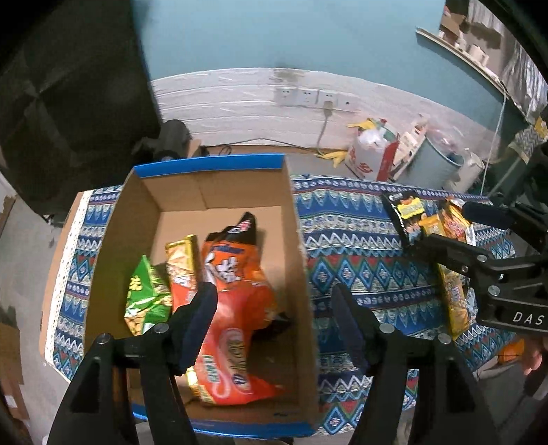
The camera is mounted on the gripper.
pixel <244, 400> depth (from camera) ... 15.1 centimetres.
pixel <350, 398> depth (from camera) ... 18.4 centimetres.
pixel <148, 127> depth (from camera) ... 68.5 centimetres.
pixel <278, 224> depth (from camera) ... 33.7 centimetres.
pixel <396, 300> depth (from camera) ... 27.5 centimetres.
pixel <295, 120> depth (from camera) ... 83.9 centimetres.
